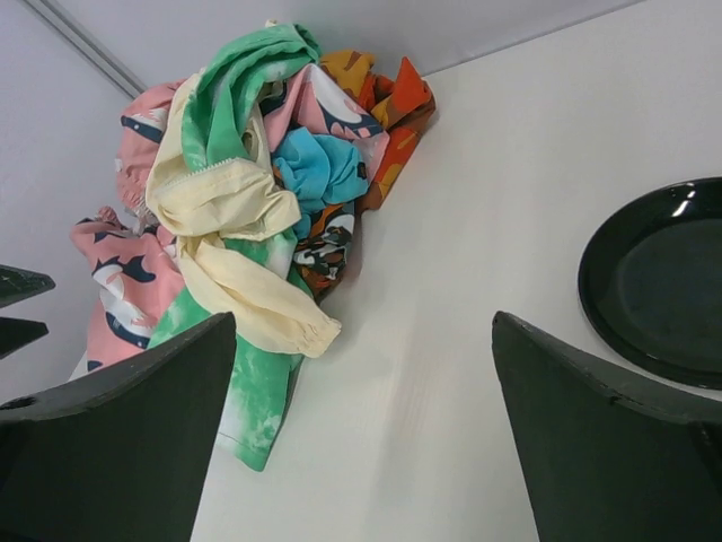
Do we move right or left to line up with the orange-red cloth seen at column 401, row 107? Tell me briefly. Hmm, right.
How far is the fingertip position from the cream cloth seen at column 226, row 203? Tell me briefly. Distance is 28.1 cm.
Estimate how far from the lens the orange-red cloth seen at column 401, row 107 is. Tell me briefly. About 47.5 cm.
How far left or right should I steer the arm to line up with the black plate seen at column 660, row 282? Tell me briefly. About 19.3 cm to the right, I think.
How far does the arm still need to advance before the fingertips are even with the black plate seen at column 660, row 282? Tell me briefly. 9.4 cm from the fingertips.
